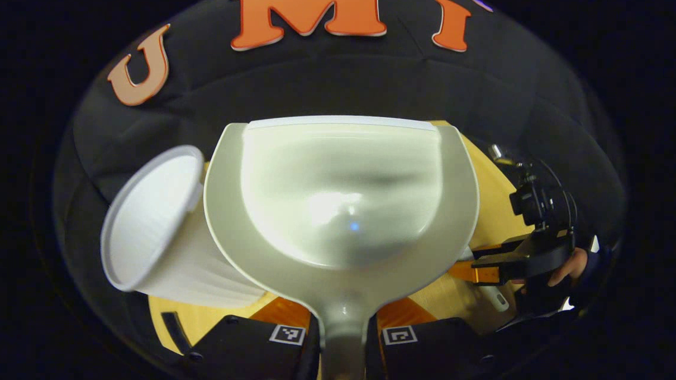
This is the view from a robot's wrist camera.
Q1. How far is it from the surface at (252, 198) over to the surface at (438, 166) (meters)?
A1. 0.16

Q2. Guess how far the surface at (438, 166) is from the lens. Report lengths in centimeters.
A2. 14

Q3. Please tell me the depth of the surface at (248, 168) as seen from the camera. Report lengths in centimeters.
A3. 15

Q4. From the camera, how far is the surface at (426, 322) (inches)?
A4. 3

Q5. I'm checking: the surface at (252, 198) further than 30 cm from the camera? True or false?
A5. false

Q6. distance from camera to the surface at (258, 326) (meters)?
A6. 0.06

